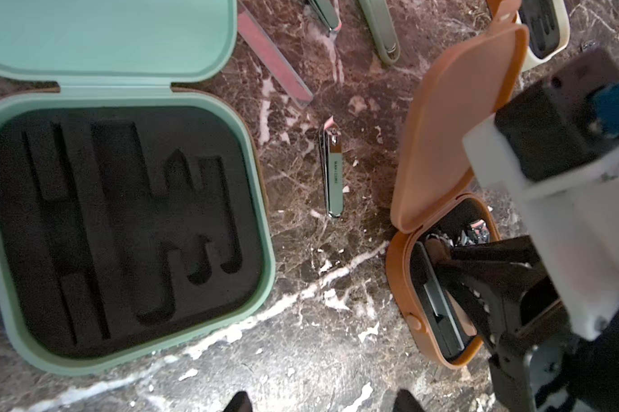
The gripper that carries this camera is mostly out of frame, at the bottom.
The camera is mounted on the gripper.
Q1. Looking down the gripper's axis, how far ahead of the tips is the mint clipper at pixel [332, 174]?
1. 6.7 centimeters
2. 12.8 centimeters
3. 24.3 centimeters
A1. 2. 12.8 centimeters

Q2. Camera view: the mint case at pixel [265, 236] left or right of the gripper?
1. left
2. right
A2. 1. left

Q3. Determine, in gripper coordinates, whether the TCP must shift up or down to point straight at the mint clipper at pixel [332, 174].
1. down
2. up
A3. 2. up

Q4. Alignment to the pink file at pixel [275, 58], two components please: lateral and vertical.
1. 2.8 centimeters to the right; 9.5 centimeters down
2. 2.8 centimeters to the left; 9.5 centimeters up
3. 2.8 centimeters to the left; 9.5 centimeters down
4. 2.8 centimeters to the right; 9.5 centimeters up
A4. 2. 2.8 centimeters to the left; 9.5 centimeters up

